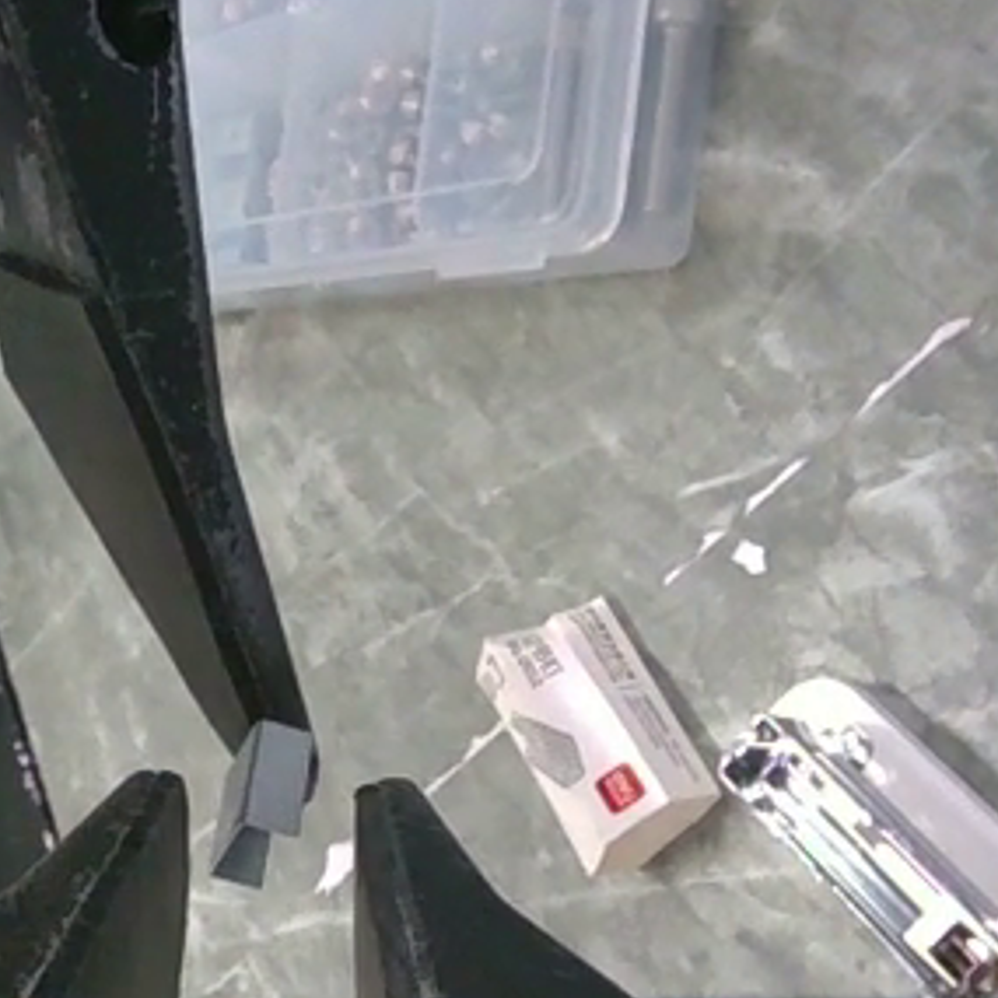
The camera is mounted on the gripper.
(1) How wide is the box seen at [565, 674], so I know how far to open the claw, in cm?
Solution: 3.3
(2) What does the box seen at [565, 674] measure lengthwise, in cm?
Solution: 5.2
